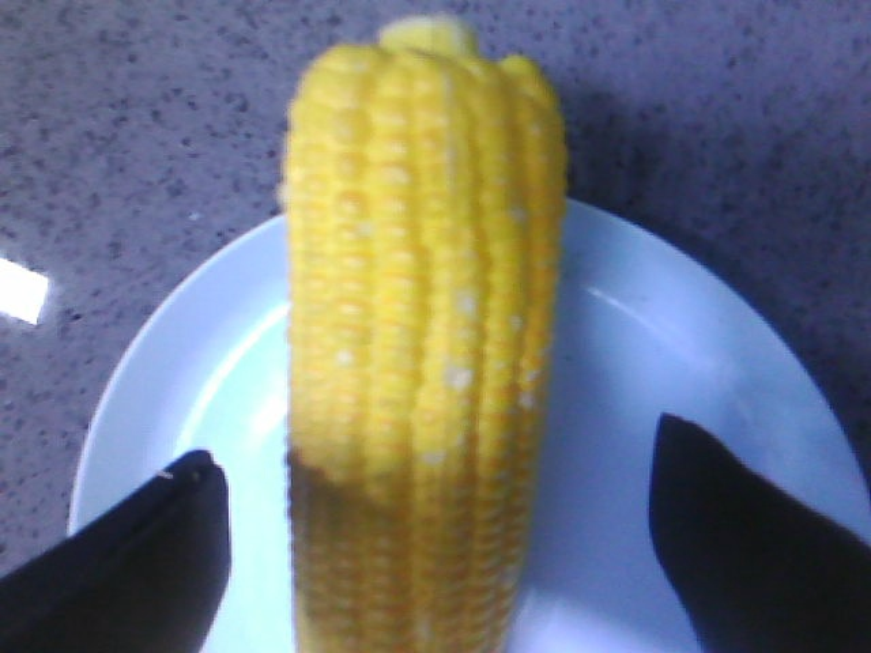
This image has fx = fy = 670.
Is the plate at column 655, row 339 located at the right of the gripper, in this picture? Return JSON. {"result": true}
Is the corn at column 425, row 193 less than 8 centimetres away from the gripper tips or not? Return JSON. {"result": true}
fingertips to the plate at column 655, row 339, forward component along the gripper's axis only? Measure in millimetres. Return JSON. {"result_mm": 43}
